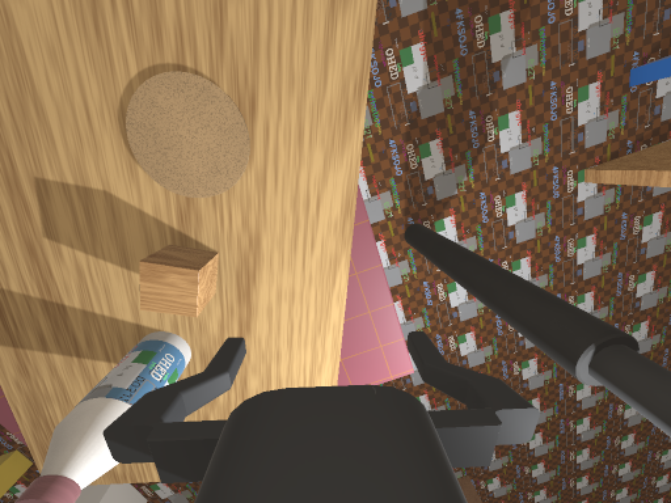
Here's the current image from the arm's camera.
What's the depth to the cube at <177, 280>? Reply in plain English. In this image, the depth of the cube at <177, 280> is roughly 21.9 centimeters.
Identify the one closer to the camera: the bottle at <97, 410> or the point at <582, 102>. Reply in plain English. Between the bottle at <97, 410> and the point at <582, 102>, the one that comes first in depth is the bottle at <97, 410>.
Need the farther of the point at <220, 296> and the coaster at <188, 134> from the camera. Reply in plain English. Checking the point at <220, 296> against the coaster at <188, 134>, the farther from the camera turns out to be the point at <220, 296>.
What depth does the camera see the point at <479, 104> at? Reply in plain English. Looking through the camera, the point at <479, 104> is about 84.9 centimeters away.
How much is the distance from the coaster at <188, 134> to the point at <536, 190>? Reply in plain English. From the coaster at <188, 134> to the point at <536, 190> it is 118.8 centimeters.
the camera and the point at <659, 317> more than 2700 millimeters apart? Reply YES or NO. NO.
